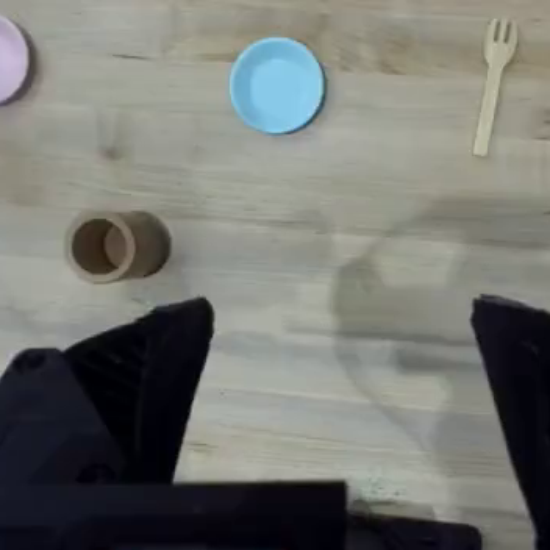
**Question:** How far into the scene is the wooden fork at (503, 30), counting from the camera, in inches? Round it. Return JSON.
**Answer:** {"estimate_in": 19}

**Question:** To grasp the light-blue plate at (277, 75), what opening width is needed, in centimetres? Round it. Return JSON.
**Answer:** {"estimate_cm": 8}

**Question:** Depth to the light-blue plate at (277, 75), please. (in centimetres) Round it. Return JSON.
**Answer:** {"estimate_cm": 48}

